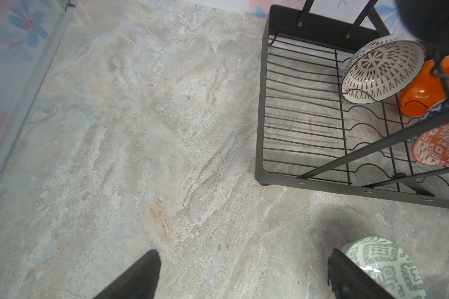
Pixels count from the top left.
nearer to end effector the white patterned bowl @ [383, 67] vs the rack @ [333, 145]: the rack
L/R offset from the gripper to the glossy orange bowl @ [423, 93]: 329 millimeters right
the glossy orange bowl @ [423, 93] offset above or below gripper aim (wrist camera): 44 millimeters up
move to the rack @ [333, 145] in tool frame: 160 millimeters right, then 35 millimeters down, then 224 millimeters forward
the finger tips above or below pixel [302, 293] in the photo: above
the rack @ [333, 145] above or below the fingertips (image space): above
